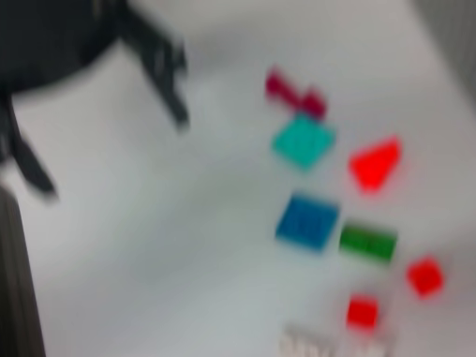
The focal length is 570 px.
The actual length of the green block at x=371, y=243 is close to 3.1cm.
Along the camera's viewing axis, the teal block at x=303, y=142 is 37.1cm out.
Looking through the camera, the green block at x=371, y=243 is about 33.6cm away.
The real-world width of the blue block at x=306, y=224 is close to 3.1cm.
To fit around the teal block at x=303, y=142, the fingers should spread 3.2cm.
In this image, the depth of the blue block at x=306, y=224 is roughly 34.6cm.
